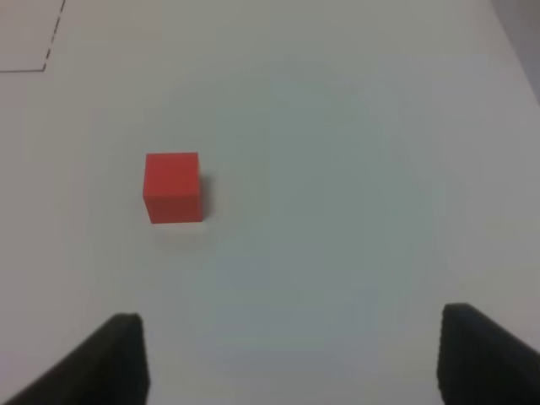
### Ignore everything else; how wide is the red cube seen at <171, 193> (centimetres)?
4.2 cm

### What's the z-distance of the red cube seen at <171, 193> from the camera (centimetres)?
37.8 cm, roughly.

